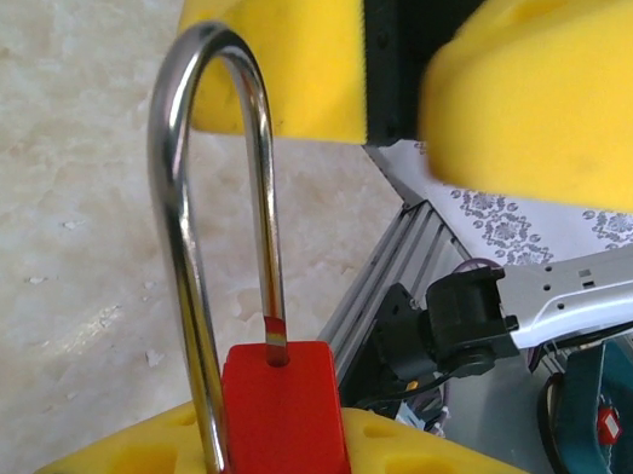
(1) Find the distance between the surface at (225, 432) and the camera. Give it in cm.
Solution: 5.9
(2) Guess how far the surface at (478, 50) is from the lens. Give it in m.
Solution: 0.054
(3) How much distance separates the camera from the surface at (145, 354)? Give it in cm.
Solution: 33.5
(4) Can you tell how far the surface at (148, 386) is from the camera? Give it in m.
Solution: 0.326
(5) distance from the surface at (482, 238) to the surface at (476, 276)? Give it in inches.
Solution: 13.6
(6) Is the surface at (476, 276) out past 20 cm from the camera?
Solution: Yes
